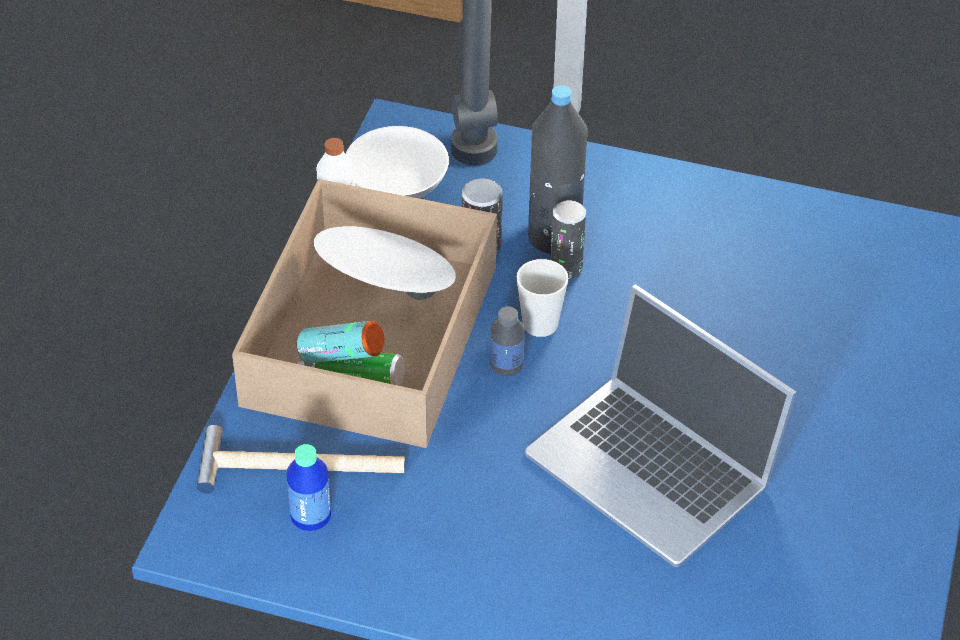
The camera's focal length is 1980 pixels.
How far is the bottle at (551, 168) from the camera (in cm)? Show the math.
Real size ≈ 8.6 cm
Edge pixels: (530, 167), (584, 171)
Size in pixels = sqrt((584 - 530)^2 + (171 - 167)^2) = 54 px
Distance from the camera = focal length * real size / size in pixels = 1980 * 8.6 / 54 = 315.3 cm
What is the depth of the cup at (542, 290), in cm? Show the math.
Real size ≈ 12.2 cm
Edge pixels: (542, 259), (542, 336)
Size in pixels = 336 - 259 = 77 px
Distance from the camera = focal length * real size / size in pixels = 1980 * 12.2 / 77 = 313.7 cm
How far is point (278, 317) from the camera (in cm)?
312.0
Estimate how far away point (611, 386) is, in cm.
305.1
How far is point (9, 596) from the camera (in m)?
3.56
